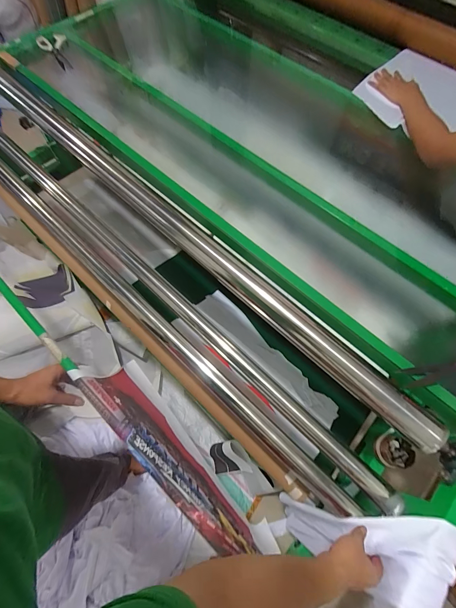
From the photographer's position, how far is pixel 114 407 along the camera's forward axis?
1.830 feet

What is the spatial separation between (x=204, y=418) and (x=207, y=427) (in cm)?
4.0

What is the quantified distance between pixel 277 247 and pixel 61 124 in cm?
80.3

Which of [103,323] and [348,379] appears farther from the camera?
[103,323]

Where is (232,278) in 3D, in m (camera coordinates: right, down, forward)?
(0.012, -0.065, 0.741)

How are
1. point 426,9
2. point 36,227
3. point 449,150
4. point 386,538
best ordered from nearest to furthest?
point 386,538, point 449,150, point 36,227, point 426,9

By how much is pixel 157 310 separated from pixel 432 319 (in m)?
0.914

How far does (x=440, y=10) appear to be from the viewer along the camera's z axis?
124.7 cm

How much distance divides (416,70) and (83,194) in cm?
148.5

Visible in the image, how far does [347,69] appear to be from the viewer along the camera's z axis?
4.574ft

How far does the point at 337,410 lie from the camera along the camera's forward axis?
3.420ft

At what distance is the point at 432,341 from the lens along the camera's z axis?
1.073 metres

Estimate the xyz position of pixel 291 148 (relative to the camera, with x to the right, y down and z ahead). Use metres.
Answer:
(0.334, -0.824, 1.554)

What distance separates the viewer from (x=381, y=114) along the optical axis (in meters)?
0.966

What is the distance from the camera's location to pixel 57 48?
3.325ft

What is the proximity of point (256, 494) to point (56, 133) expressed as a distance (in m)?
1.450

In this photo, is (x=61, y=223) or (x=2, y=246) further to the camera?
(x=2, y=246)

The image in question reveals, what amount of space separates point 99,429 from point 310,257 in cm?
109.3

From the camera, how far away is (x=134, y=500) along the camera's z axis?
1.102 m

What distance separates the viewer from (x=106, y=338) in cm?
131.4

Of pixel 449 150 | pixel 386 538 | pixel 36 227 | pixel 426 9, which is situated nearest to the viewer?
pixel 386 538

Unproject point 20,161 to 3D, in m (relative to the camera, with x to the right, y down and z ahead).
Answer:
(-0.661, -0.453, 0.934)

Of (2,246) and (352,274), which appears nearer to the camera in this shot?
(352,274)
